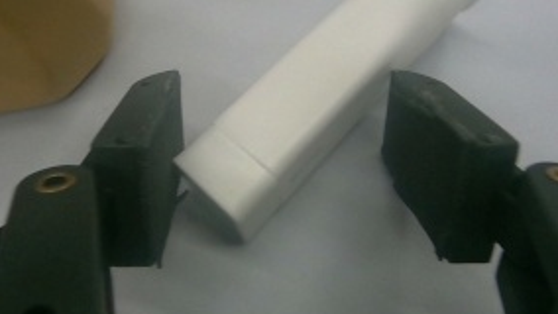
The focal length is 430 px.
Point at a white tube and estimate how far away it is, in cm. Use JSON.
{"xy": [256, 154], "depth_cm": 8.4}
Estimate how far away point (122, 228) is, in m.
0.070
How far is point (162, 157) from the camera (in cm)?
7.8
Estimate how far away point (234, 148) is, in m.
0.085
